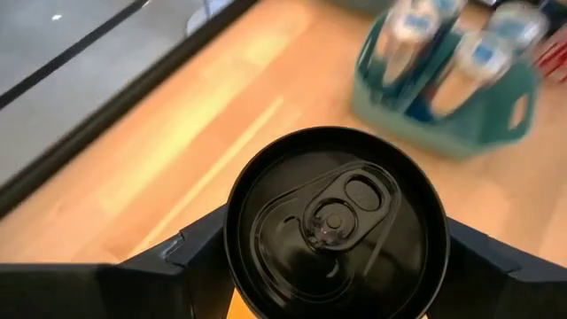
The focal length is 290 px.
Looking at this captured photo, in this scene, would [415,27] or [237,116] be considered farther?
[237,116]

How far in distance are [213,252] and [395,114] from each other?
1.052 feet

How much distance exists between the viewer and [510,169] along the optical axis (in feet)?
1.237

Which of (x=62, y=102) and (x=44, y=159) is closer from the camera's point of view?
(x=44, y=159)

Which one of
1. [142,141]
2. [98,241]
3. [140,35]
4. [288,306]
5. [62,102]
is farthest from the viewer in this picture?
[140,35]

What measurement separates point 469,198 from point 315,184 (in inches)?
14.19

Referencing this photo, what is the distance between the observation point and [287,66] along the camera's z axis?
0.437 meters

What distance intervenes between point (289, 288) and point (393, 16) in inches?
12.16

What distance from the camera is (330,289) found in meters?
0.070

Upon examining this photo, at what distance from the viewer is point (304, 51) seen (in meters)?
0.451

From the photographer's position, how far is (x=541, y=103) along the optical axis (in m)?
0.424

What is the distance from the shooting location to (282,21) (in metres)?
0.477

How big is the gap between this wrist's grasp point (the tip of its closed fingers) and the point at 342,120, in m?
0.310

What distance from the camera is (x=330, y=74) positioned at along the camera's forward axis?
43.4cm

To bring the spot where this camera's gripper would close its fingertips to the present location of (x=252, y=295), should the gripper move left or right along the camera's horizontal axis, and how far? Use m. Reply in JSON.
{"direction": "left", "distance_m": 0.018}

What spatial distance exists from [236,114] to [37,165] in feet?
0.820

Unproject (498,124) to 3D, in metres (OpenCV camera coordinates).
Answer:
(0.276, -0.049, 0.370)

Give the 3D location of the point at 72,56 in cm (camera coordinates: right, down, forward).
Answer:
(-114.4, -56.8, 151.6)

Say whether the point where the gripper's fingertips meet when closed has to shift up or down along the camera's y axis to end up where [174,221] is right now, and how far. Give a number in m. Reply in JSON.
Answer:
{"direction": "down", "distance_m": 0.051}

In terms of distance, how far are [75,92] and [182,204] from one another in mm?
1474

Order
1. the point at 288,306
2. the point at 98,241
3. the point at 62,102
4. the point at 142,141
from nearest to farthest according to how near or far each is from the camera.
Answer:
the point at 288,306, the point at 98,241, the point at 142,141, the point at 62,102

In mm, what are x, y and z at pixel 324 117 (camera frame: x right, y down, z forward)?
(54, -63, 402)

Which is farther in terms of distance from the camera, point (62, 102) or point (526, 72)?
point (62, 102)

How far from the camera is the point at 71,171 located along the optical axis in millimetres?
359

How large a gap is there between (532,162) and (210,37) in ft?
1.623

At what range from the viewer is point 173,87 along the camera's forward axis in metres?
0.415

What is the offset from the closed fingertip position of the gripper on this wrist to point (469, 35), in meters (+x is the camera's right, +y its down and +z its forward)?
(0.171, -0.144, 0.171)
